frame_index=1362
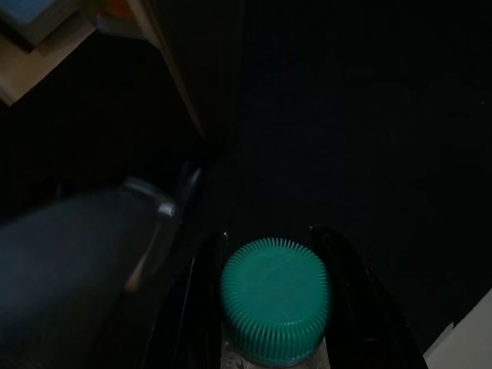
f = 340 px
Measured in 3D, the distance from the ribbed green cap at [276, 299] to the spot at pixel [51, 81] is 30.3 inches.
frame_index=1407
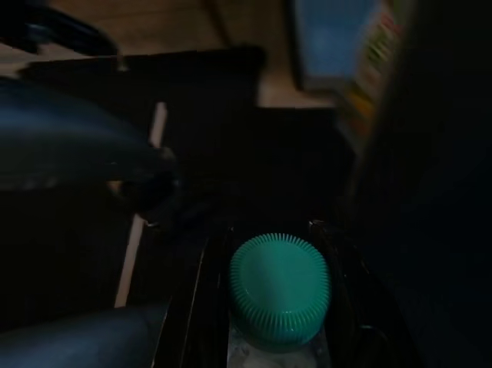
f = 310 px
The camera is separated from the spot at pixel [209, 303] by 2.7 inches.
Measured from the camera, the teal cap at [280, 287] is 3.0 inches away.
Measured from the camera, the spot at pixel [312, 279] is 3.1 inches away.
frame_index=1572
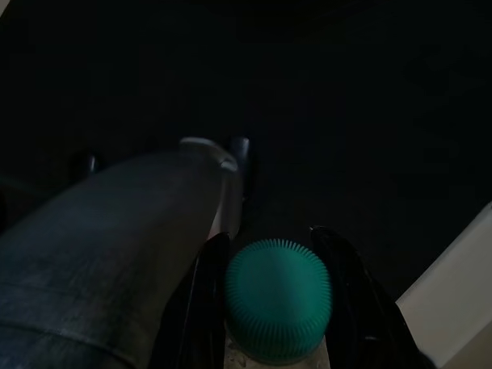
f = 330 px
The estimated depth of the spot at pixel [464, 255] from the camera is 24.0 inches.
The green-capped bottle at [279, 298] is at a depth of 3.0 inches.
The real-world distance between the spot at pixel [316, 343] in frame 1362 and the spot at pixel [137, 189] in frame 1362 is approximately 10.0 inches.
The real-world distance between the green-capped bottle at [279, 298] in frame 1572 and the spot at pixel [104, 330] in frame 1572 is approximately 1.9 inches.
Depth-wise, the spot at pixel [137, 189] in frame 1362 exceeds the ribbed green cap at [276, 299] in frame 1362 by 8.9 inches.
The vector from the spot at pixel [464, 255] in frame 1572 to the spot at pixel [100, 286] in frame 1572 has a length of 27.3 inches.
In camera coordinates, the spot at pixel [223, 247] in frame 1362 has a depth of 3.7 inches.
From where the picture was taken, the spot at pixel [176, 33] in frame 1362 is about 10.2 inches away.
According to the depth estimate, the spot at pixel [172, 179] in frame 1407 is 18.5 inches from the camera.
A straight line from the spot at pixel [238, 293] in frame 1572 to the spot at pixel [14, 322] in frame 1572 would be 2.3 inches long.
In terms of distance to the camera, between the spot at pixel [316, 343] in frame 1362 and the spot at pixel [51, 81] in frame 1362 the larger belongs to the spot at pixel [51, 81] in frame 1362.
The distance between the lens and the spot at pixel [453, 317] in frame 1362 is 24.2 inches.
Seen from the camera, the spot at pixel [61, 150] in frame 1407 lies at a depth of 11.5 inches.
